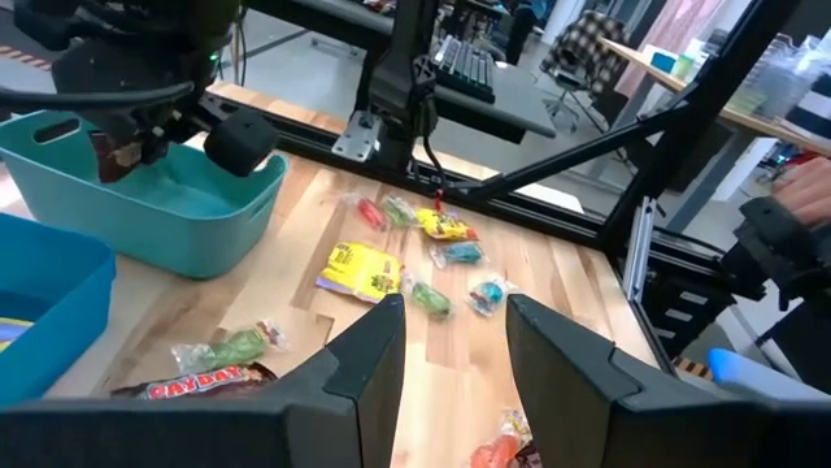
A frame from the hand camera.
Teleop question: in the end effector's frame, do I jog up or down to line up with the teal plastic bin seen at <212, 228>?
down
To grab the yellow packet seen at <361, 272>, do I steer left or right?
left
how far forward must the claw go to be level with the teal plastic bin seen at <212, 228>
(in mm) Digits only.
211
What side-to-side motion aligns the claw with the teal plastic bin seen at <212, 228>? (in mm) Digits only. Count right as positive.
-172
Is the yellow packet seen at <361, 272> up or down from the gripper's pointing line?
down
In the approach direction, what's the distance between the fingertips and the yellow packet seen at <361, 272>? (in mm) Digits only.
298
